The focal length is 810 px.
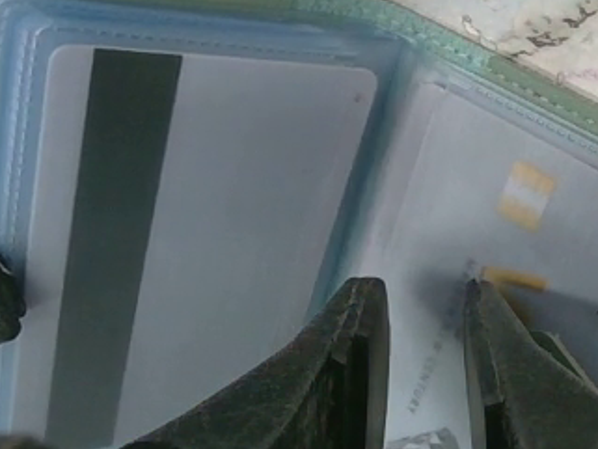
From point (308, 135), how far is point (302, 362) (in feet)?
0.175

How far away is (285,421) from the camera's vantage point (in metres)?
0.084

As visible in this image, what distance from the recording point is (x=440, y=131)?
0.147 metres

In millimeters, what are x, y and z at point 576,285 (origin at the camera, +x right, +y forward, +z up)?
(49, 136, -11)

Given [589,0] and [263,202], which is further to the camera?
[263,202]

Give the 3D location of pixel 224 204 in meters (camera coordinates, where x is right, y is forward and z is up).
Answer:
(-0.012, 0.146, 0.004)

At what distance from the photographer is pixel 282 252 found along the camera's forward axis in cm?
15.8

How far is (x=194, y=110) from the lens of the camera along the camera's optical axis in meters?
0.133

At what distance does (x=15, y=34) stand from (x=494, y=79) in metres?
0.076

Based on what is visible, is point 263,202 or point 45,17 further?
point 263,202

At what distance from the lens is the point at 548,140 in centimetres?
13.5

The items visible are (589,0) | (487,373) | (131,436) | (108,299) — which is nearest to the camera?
(487,373)

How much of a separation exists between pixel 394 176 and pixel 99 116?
0.182ft

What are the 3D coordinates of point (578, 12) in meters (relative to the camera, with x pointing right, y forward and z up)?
(0.047, 0.129, 0.036)

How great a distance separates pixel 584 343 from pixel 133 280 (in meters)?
0.079

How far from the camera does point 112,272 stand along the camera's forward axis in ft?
0.473

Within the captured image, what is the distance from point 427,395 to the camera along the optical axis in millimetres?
163

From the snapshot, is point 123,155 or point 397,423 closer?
point 123,155

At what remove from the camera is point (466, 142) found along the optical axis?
14.4 centimetres

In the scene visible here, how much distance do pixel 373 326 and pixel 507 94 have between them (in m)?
0.047

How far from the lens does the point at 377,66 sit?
0.147 metres

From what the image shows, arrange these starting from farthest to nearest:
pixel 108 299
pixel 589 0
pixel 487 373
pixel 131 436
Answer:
1. pixel 131 436
2. pixel 108 299
3. pixel 589 0
4. pixel 487 373

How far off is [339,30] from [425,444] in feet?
0.278
